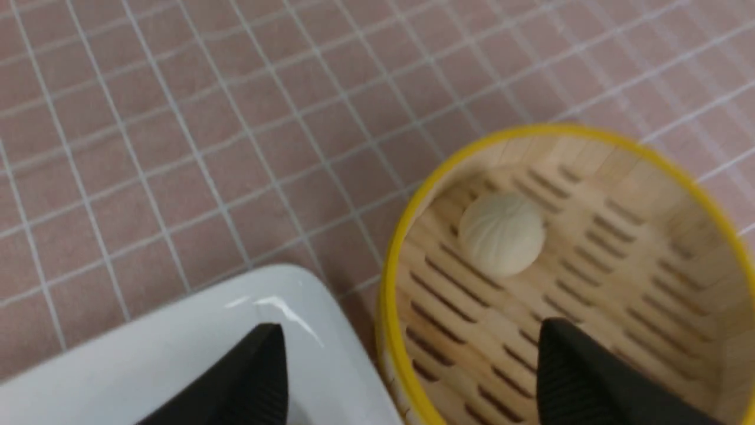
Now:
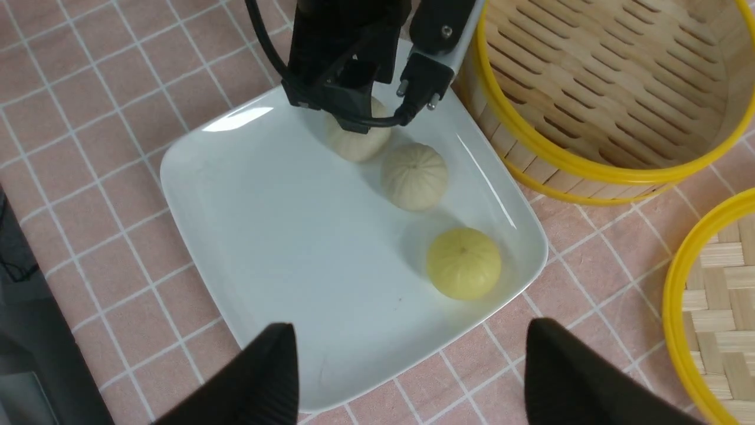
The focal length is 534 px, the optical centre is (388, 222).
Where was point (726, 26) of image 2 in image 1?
[719, 271]
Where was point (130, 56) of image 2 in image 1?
out of view
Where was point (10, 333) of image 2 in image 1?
out of view
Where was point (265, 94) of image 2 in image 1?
[101, 335]
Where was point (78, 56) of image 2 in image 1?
out of view
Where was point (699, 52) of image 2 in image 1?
[686, 300]
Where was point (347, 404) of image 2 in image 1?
out of view
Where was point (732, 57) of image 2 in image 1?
[730, 314]
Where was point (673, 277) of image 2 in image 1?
out of view
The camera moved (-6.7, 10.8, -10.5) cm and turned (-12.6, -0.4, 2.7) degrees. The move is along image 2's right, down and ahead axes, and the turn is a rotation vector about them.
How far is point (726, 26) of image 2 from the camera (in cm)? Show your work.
Match in image 1: (719, 271)
Lens distortion: small
Corrected for the turn = (719, 271) rotated by (12.6, 0.4, -2.7) degrees = (726, 137)
Parallax in y = 137 - 26 = 111 px
Pixels from centre = 137 - 222 = -85 px
Depth = (focal length * move down - pixels from centre * move ahead) / parallax = (534 * 10.8 - (-85) * (-10.5)) / 111 = (5767.2 - 892.5) / 111 = 4874.7 / 111 = 43.9 cm
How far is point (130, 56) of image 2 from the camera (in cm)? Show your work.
Match in image 1: out of view, so can't triangulate
Depth by eye: about 45.8 cm
